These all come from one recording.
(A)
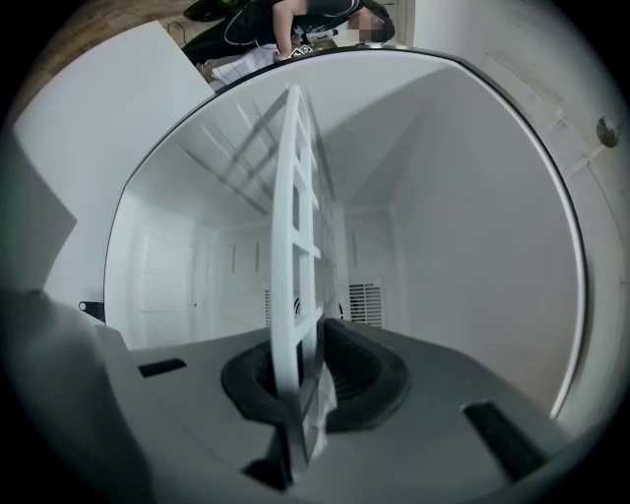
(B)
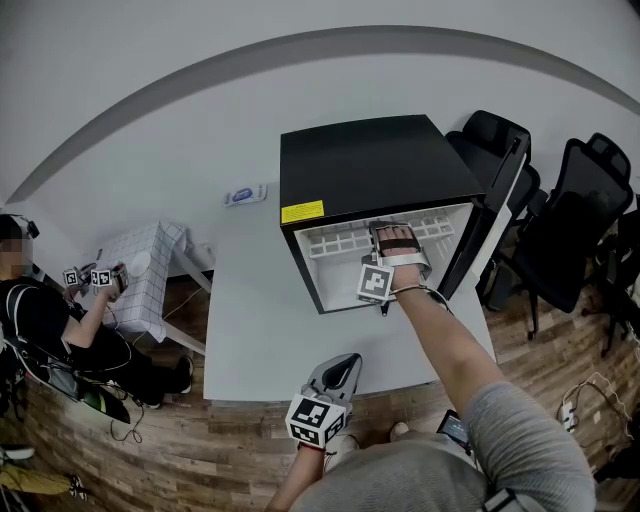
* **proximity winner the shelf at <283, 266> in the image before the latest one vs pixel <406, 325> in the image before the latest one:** The shelf at <283, 266> in the image before the latest one.
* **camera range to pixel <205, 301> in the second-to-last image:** 0.233 m.
